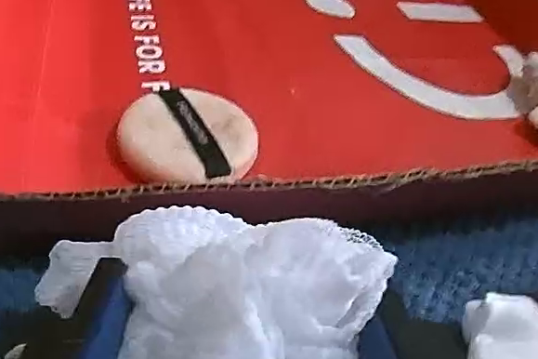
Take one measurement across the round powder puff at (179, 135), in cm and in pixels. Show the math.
True size ≈ 5.4 cm
Edge pixels: (116, 135), (257, 135)
Size in pixels = 257 − 116 = 141 px
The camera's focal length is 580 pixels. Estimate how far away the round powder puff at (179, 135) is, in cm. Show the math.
Depth = focal length × true size ÷ size in pixels = 580 × 5.4 ÷ 141 = 22.2 cm
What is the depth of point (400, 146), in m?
0.244
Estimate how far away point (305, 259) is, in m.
0.109
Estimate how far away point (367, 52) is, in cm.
30.5
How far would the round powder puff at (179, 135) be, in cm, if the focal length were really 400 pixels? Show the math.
Depth = focal length × true size ÷ size in pixels = 400 × 5.4 ÷ 141 = 15.3 cm
